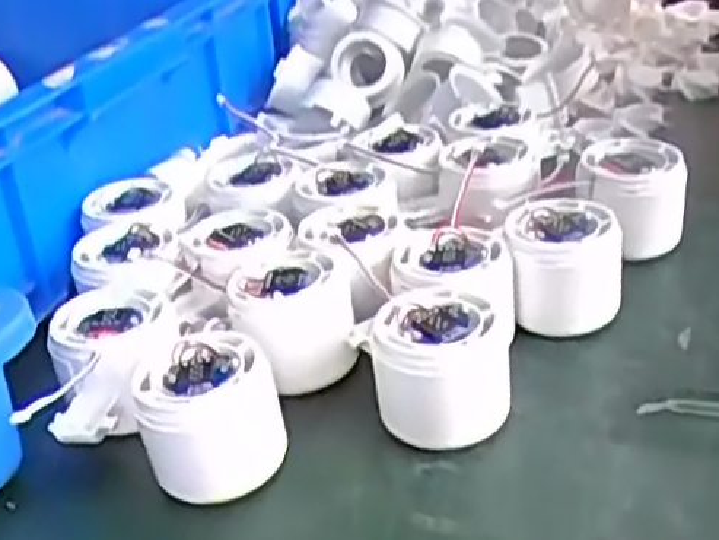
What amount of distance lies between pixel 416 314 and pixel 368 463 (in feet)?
0.223

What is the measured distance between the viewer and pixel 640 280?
54.0 centimetres

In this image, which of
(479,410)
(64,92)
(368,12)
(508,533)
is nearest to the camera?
(508,533)

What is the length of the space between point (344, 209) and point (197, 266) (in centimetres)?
8.4

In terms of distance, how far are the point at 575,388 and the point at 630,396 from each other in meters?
0.025

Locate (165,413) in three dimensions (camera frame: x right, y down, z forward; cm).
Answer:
(-7.6, 5.7, 39.6)

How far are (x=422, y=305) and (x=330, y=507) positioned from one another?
0.096m

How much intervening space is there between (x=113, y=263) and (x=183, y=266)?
0.115 ft

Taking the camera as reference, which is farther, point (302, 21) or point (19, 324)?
point (302, 21)

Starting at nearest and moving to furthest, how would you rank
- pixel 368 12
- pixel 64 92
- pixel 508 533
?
pixel 508 533 → pixel 64 92 → pixel 368 12

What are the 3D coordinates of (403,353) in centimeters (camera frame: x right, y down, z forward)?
(1.8, 3.5, 41.4)

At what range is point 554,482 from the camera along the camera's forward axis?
0.413 metres

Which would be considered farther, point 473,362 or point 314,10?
point 314,10

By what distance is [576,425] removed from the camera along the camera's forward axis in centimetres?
43.3

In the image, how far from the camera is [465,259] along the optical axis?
473 millimetres

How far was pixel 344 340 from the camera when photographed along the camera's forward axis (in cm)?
47.3

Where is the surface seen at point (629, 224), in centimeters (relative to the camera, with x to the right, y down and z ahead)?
(14.9, -2.5, 55.3)

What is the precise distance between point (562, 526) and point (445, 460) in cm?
6.0

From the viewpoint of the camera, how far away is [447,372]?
416mm

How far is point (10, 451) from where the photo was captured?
0.426m

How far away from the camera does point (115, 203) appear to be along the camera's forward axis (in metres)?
0.567

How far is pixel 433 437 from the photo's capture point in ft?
1.413

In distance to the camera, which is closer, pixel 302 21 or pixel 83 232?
pixel 83 232
